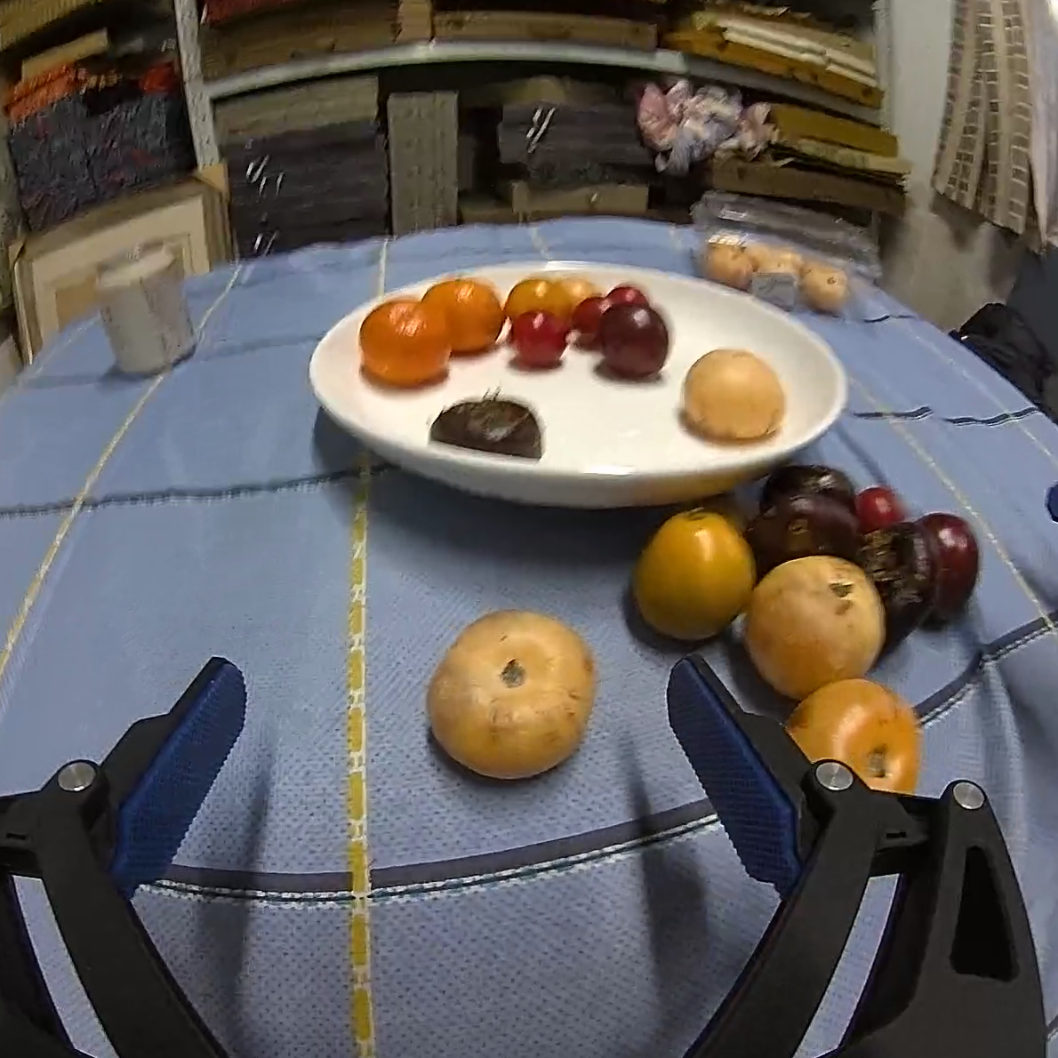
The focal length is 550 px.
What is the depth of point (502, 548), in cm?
19.9
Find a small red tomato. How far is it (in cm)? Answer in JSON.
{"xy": [541, 335], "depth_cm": 26.7}
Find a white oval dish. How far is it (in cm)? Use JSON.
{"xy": [621, 444], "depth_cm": 22.1}
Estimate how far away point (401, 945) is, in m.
0.10
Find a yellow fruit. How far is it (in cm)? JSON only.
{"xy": [694, 576], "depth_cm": 14.4}
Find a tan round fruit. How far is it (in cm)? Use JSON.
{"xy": [511, 692], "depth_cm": 12.7}
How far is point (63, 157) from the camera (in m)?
0.93
